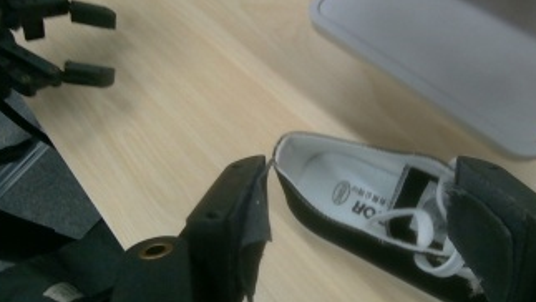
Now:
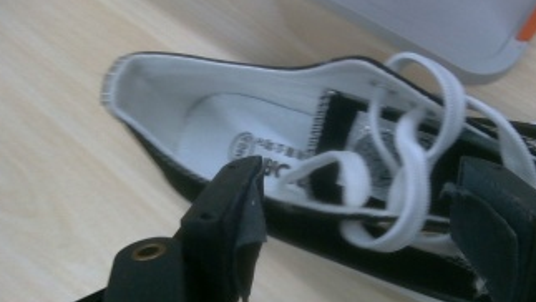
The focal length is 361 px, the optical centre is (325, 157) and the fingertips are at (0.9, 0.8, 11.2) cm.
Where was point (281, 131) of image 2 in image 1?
[371, 184]
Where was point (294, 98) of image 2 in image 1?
[384, 163]
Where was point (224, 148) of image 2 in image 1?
[329, 191]
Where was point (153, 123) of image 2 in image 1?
[291, 173]
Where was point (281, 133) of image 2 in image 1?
[371, 185]
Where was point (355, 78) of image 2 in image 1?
[429, 165]
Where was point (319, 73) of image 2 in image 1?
[405, 158]
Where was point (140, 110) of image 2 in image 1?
[286, 165]
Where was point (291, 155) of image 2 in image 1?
[376, 201]
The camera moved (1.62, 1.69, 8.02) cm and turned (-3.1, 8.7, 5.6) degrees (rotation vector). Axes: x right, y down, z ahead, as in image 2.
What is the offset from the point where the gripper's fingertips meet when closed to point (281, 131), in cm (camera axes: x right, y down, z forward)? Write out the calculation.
Match in image 1: (371, 184)
Lens distortion: small
Without the rotation = (371, 184) rotated by (3.1, -8.7, -5.6) degrees = (317, 162)
Disparity in x = 317 - 281 = 36 px
Pixels from centre = 317 - 325 = -8 px
Depth = (focal length * move right - pixels from centre * move ahead) / disparity = (361 * 1.62 - (-8) * 8.02) / 36 = (584.82 - (-64.16)) / 36 = 648.98 / 36 = 18.0 cm
Right of the camera = (x - centre x) * depth / focal length = (281 - 325) * 18.0 / 361 = -2.2 cm
Down from the camera = (y - centre y) * depth / focal length = (131 - 157) * 18.0 / 361 = -1.3 cm
From the fingertips = (right, down, depth) - fingertips = (-2.2, -1.3, 18.0) - (0.9, 0.8, 11.2) = (-3.1, -2.1, 6.8) cm
Between the fingers? no
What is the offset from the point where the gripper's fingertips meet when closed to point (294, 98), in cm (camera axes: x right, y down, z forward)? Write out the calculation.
Match in image 1: (384, 163)
Lens distortion: small
Without the rotation = (384, 163) rotated by (3.1, -8.7, -5.6) degrees = (328, 140)
Disparity in y = 140 - 98 = 42 px
Pixels from centre = 140 - 157 = -17 px
Depth = (focal length * move down - pixels from centre * move ahead) / disparity = (361 * 1.69 - (-17) * 8.02) / 42 = (610.09 - (-136.34)) / 42 = 746.43 / 42 = 17.8 cm
Right of the camera = (x - centre x) * depth / focal length = (294 - 325) * 17.8 / 361 = -1.5 cm
Down from the camera = (y - centre y) * depth / focal length = (98 - 157) * 17.8 / 361 = -2.9 cm
From the fingertips = (right, down, depth) - fingertips = (-1.5, -2.9, 17.8) - (0.9, 0.8, 11.2) = (-2.4, -3.7, 6.6) cm
Between the fingers? no
